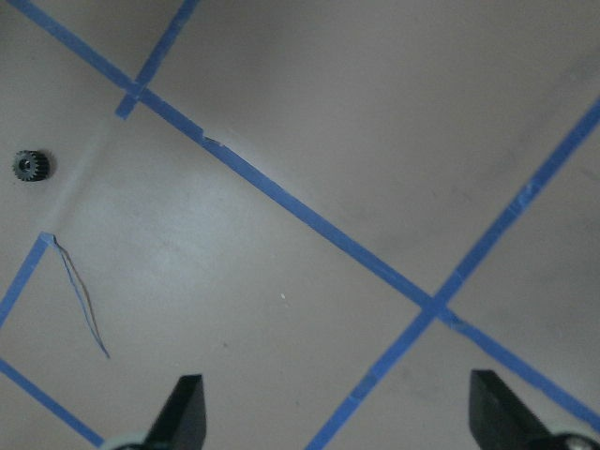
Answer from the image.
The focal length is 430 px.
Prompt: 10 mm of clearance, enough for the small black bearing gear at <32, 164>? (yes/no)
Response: No

